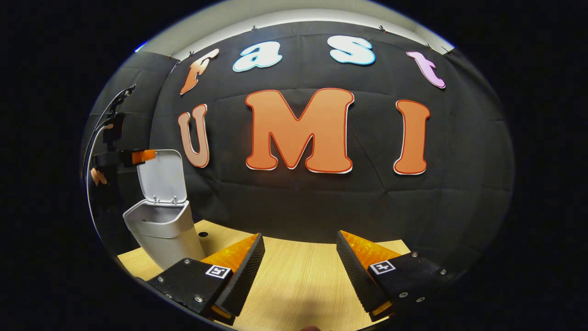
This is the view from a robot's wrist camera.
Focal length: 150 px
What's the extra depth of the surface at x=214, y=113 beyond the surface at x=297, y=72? 9.5 centimetres
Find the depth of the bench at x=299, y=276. 35.6 centimetres
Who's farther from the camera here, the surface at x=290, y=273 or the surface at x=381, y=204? the surface at x=381, y=204
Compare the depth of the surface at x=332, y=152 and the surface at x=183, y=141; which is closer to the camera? the surface at x=332, y=152
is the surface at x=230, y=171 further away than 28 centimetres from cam yes
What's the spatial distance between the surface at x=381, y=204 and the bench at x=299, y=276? 39.0 centimetres
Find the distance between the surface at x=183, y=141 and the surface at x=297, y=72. 60.2 centimetres
